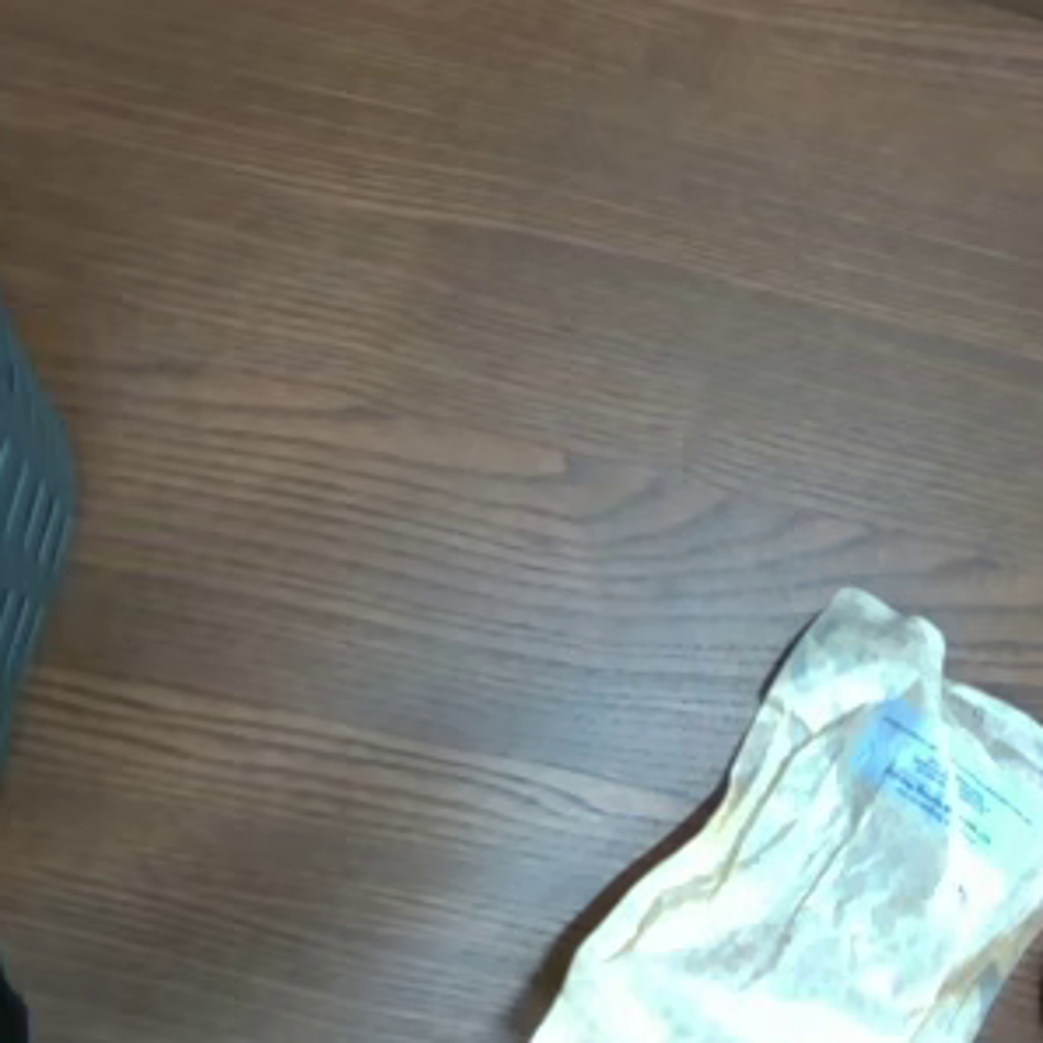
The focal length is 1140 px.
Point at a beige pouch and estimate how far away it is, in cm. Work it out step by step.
Location: (785, 981)
Edge pixels: (702, 830), (979, 1027)
Apparent span = √((979 − 702)² + (1027 − 830)²) = 340 px
Real span ≈ 12.3 cm
Depth = focal length × real span / apparent span = 1140 × 12.3 / 340 = 41.2 cm
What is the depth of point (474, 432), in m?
0.452
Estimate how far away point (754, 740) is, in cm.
44.6
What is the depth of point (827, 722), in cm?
44.1
